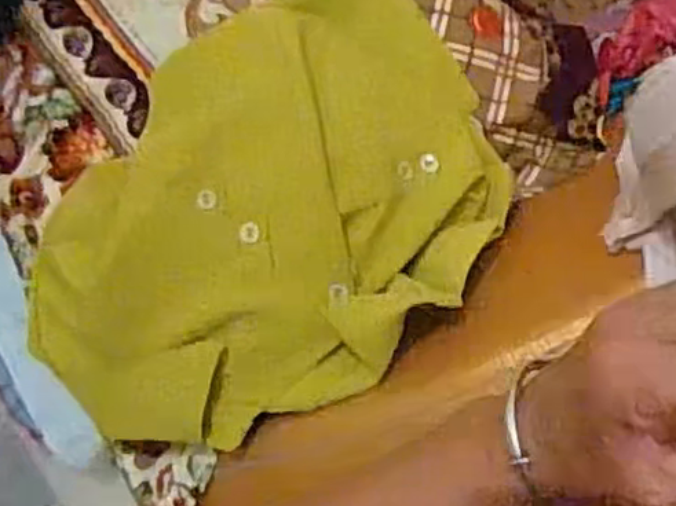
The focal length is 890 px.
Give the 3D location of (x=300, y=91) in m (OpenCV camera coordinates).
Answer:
(-0.020, -0.097, 0.544)

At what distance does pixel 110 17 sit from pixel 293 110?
178 mm

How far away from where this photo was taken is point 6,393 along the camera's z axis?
75.4 cm

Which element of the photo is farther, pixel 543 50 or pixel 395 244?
pixel 543 50

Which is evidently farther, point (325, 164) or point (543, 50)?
point (543, 50)

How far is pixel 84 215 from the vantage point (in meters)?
0.57

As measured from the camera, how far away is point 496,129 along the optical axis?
627mm

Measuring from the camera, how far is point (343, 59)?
566mm

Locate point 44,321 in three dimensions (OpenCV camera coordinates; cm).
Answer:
(-18.1, 4.3, 58.5)

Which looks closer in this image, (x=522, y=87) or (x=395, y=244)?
(x=395, y=244)

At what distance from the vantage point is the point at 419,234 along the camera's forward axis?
56.4 cm

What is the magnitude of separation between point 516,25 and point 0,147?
373 millimetres

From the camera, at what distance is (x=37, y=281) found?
1.922 feet

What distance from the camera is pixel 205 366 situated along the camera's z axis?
0.55m

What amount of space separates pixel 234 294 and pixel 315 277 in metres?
0.05

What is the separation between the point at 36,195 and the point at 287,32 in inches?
8.33

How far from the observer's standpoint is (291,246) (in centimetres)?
53.7

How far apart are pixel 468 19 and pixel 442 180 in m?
0.14

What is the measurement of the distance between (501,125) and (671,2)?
0.17 meters

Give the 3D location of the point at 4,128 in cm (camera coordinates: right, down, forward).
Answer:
(-22.1, -8.4, 63.4)

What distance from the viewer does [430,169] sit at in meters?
0.57
